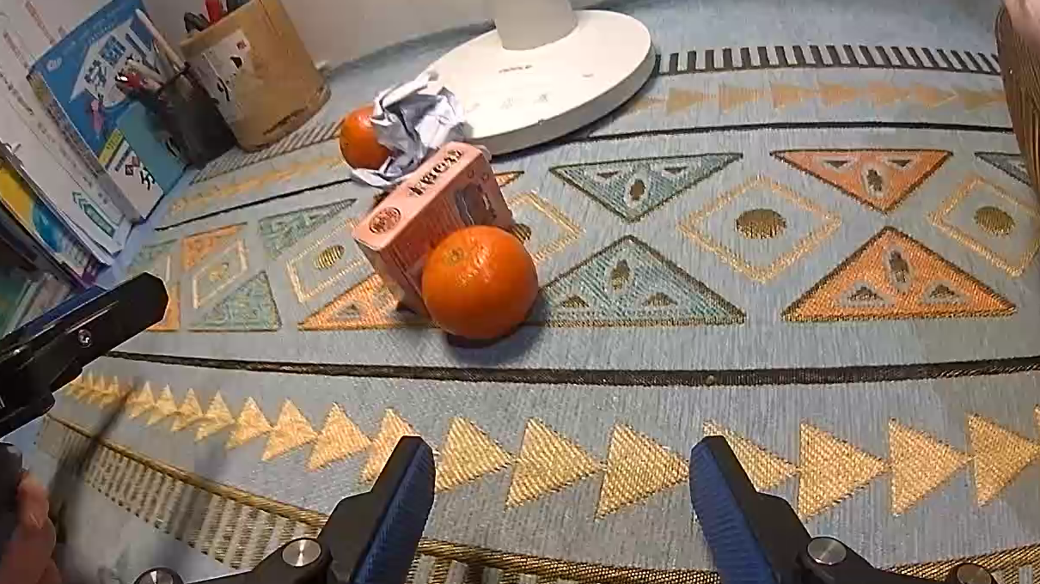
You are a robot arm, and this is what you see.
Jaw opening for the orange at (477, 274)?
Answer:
Approximately 3.8 centimeters.
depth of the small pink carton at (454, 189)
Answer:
Close to 18.8 centimeters.
